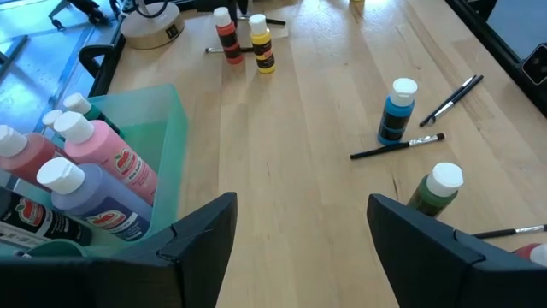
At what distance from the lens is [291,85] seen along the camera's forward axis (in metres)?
0.490

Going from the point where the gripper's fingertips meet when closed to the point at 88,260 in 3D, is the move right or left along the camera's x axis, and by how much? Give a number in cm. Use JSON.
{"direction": "left", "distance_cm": 3.4}

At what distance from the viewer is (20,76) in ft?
7.153

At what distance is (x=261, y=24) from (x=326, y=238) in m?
0.344

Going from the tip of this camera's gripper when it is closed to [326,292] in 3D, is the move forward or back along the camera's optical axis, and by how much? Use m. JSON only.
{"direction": "forward", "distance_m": 0.195}

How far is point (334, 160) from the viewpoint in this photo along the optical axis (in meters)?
0.395

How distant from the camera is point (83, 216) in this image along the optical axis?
264 millimetres

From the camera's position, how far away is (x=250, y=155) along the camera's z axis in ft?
1.380

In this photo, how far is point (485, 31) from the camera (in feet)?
1.601

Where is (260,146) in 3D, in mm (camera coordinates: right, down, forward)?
(-24, -15, 426)

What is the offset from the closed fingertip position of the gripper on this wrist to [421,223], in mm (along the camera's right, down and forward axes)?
(31, 0, -31)

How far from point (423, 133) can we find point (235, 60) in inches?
14.11

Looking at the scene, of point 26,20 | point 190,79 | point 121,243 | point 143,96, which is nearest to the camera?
point 121,243

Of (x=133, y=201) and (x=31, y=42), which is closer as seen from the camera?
(x=133, y=201)

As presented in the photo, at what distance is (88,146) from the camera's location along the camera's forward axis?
285 mm

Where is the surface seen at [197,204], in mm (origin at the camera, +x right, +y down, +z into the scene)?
(-110, 68, 387)

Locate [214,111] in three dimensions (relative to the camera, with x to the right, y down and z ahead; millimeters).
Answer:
(-106, -78, 482)

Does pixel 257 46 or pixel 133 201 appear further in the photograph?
pixel 257 46

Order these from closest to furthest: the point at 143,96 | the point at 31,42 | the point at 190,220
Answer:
the point at 190,220 → the point at 143,96 → the point at 31,42

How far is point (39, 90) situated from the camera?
2.043m

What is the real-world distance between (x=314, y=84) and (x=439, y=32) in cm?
26.4

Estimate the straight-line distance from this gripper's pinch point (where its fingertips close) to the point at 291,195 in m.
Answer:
0.267

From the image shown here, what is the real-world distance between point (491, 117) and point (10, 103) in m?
2.775

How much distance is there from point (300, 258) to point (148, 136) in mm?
326

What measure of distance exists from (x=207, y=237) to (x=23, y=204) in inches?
13.21

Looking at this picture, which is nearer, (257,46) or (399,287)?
(399,287)

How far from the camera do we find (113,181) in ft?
0.916
